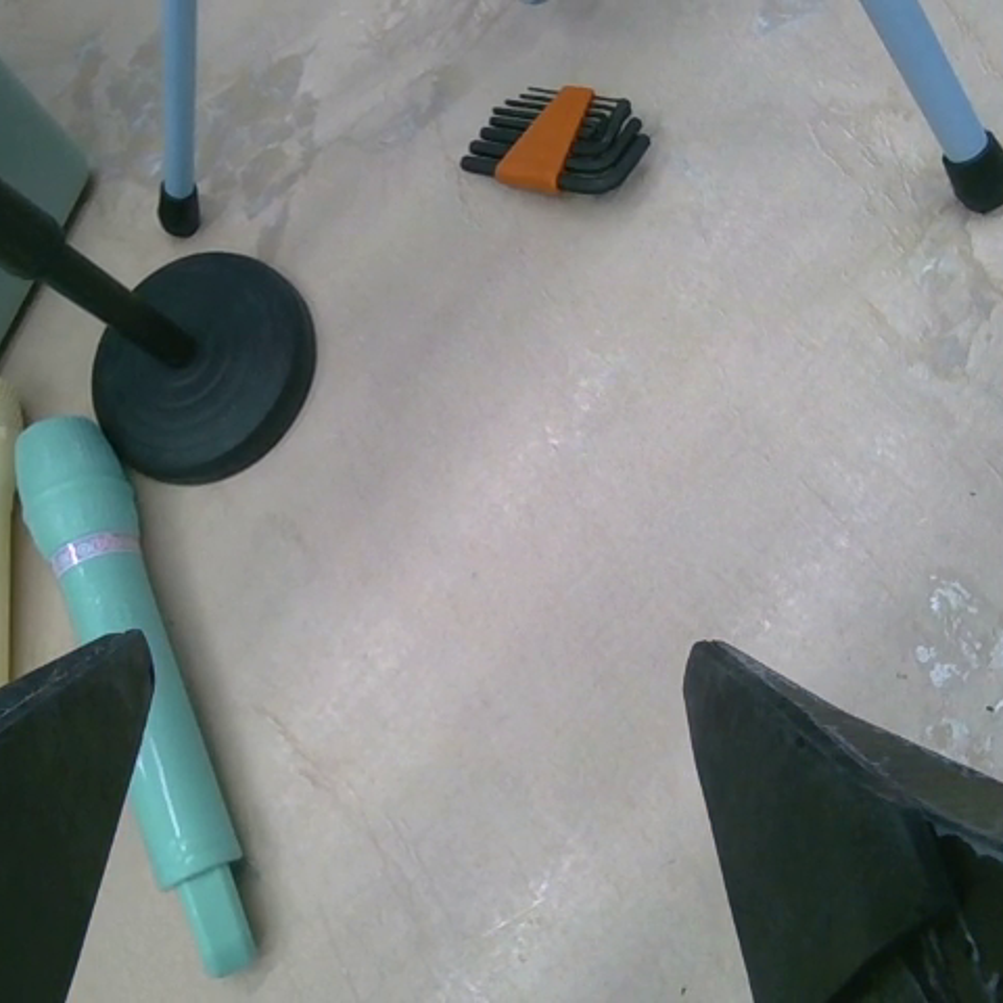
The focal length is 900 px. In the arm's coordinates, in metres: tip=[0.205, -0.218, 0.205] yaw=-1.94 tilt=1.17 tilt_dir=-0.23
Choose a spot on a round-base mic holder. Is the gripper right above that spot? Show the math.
Round-base mic holder: pixel (193, 416)
Going straight down, the gripper lands at: (609, 730)
Offset right in the image ~ -0.171 m
Offset up in the image ~ 0.134 m
Image right, in the arm's axes = (cos(yaw), sin(yaw)) = (cos(-1.94), sin(-1.94)) = (-0.361, -0.933)
Image up, in the arm's axes = (-sin(yaw), cos(yaw)) = (0.933, -0.361)
Move = offset right * image right + offset up * image up = -0.171 * (-0.361, -0.933) + 0.134 * (0.933, -0.361) = (0.187, 0.111) m
New position = tip + move = (0.205, -0.218) + (0.187, 0.111) = (0.392, -0.107) m
Length of the move = sqrt(0.187**2 + 0.111**2) = 0.217 m
Lined up (within 0.02 m)? 0.217 >= 0.02, so no
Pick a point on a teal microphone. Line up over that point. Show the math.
Teal microphone: pixel (76, 496)
Going straight down, the gripper lands at: (609, 730)
Offset right in the image ~ -0.210 m
Offset up in the image ~ 0.096 m
Image right, in the arm's axes = (cos(yaw), sin(yaw)) = (cos(-1.94), sin(-1.94)) = (-0.361, -0.933)
Image up, in the arm's axes = (-sin(yaw), cos(yaw)) = (0.933, -0.361)
Move = offset right * image right + offset up * image up = -0.210 * (-0.361, -0.933) + 0.096 * (0.933, -0.361) = (0.165, 0.161) m
New position = tip + move = (0.205, -0.218) + (0.165, 0.161) = (0.370, -0.057) m
Length of the move = sqrt(0.165**2 + 0.161**2) = 0.231 m
Already lined up (within 0.02 m)? 0.231 >= 0.02, so no
